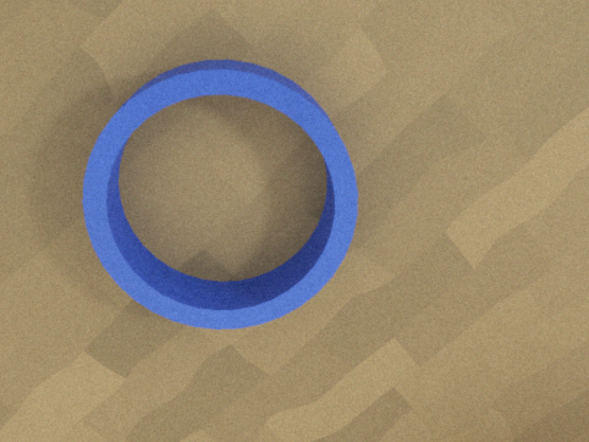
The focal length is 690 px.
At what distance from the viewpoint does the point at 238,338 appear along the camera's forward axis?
274 millimetres

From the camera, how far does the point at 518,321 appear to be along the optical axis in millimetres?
280

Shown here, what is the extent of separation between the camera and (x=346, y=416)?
0.290m

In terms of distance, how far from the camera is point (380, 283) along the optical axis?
269mm

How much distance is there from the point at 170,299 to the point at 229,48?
89 mm

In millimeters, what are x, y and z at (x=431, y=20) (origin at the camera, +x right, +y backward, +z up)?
(46, -236, 68)

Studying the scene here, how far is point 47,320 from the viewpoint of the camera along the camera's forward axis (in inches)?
10.44

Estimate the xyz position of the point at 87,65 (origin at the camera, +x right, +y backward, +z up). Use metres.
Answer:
(-0.070, -0.233, 0.053)

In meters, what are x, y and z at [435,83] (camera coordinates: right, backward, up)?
(0.049, -0.244, 0.048)

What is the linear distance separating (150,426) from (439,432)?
123 mm

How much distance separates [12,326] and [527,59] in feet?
0.707

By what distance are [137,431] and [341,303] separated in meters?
0.103

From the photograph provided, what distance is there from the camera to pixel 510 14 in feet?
0.779

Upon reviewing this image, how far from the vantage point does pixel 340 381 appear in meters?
0.284

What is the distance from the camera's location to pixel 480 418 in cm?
29.5

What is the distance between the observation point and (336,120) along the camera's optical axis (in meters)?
0.246
